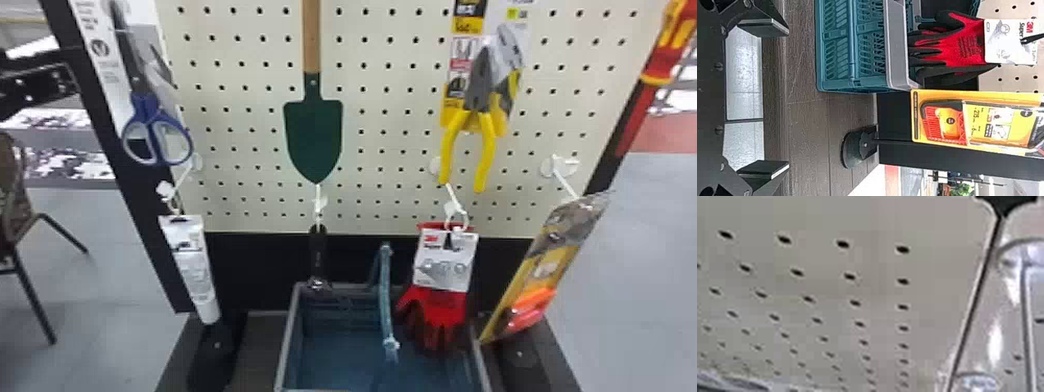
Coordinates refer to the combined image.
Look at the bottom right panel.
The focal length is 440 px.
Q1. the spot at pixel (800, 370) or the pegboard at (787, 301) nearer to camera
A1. pegboard at (787, 301)

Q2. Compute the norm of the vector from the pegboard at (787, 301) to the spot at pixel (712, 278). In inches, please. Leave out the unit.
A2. 1.8

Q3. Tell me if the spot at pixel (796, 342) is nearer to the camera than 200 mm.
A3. No

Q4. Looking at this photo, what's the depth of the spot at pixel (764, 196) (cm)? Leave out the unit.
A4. 19.8

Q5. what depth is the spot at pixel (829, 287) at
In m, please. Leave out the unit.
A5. 0.256

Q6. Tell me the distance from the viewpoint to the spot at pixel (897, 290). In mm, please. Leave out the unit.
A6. 248

